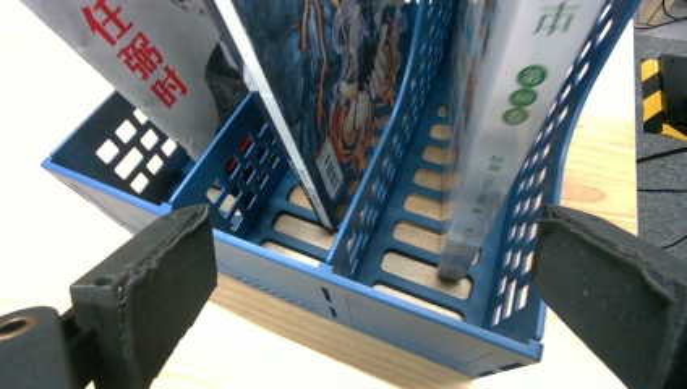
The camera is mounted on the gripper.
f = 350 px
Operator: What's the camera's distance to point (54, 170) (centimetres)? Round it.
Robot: approximately 18 cm
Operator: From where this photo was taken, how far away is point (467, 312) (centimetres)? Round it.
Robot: approximately 21 cm
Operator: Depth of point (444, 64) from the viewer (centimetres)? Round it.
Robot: approximately 33 cm
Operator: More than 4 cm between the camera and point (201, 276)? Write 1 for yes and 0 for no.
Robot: 1
